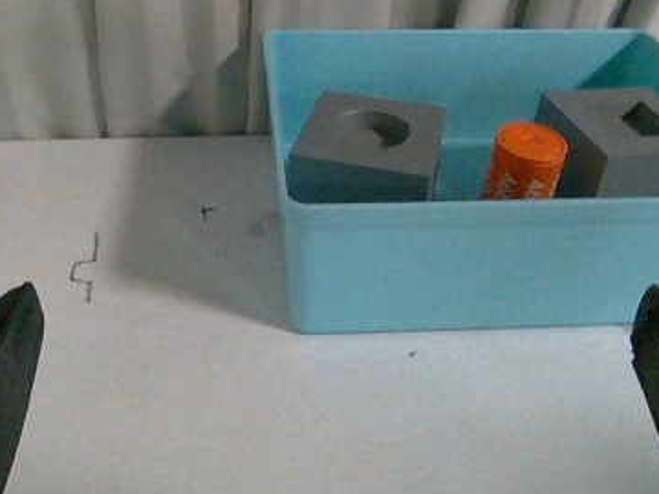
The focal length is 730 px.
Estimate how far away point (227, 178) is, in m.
0.585
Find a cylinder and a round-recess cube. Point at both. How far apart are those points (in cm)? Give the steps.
Cylinder: at (526, 160), depth ≈ 44.3 cm
Round-recess cube: at (367, 150), depth ≈ 46.4 cm
Difference in the image plane ≈ 9.4 cm
Depth difference = 46.4 - 44.3 = 2.1 cm
Distance = sqrt(difference in the image plane^2 + depth difference^2) = sqrt(9.4^2 + 2.1^2) = 9.6 cm
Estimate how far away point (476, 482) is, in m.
0.360
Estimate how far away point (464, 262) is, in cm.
40.6
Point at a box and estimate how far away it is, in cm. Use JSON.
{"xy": [531, 249], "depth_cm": 40.3}
